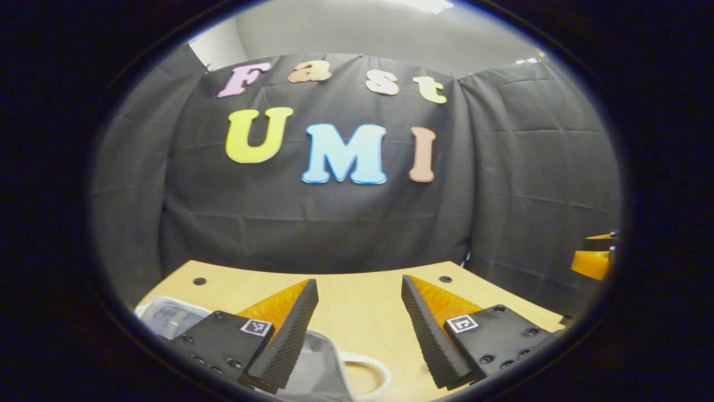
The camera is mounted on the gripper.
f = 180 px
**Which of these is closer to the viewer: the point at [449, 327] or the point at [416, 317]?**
the point at [449, 327]

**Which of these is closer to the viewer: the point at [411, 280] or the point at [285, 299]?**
the point at [285, 299]

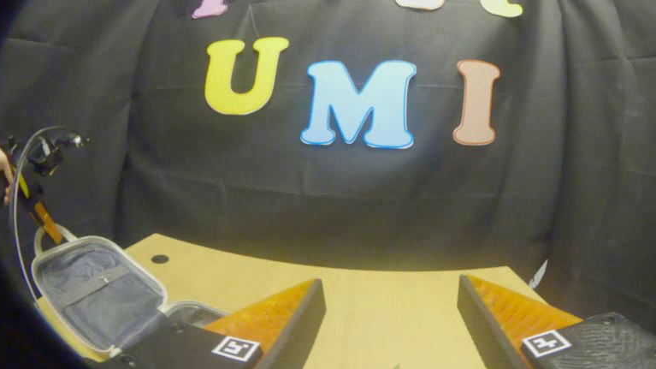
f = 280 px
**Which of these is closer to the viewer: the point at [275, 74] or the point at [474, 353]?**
the point at [474, 353]

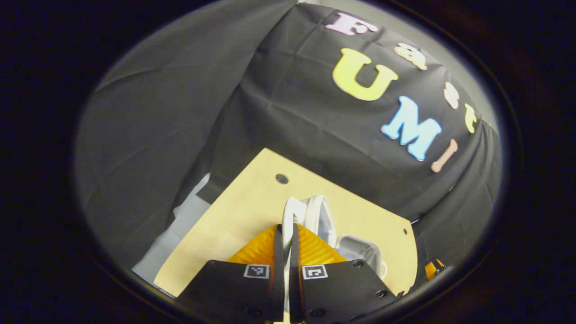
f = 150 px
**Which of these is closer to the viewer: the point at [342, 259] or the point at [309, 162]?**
the point at [342, 259]

